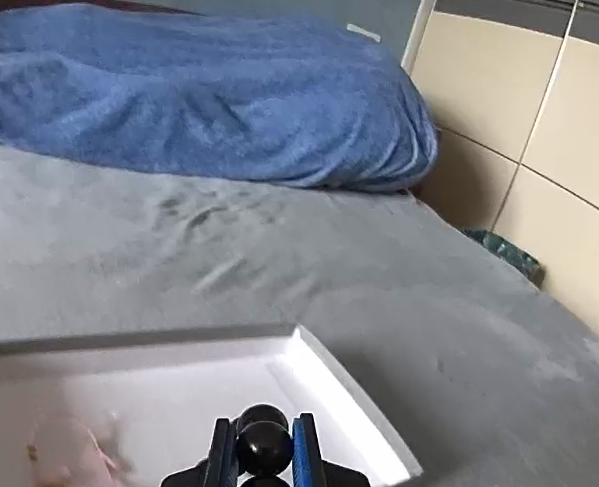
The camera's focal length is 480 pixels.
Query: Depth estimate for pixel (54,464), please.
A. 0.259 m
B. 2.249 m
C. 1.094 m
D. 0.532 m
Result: A
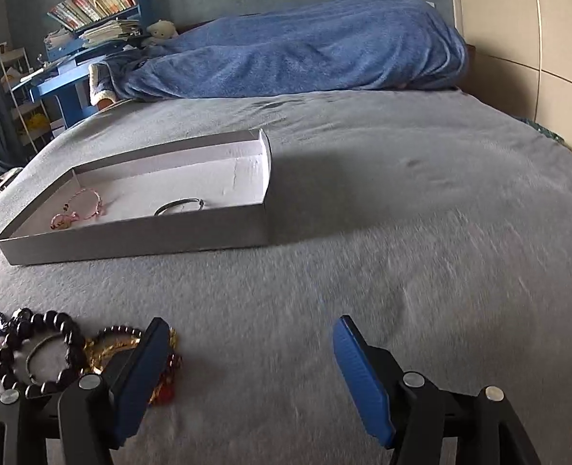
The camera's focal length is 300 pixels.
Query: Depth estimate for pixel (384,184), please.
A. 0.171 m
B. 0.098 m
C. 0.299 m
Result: C
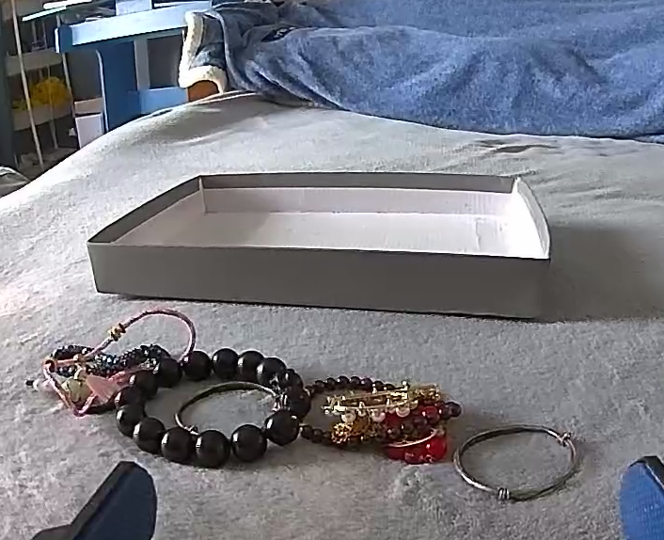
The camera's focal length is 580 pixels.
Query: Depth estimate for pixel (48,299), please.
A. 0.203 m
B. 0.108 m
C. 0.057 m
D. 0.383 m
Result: D
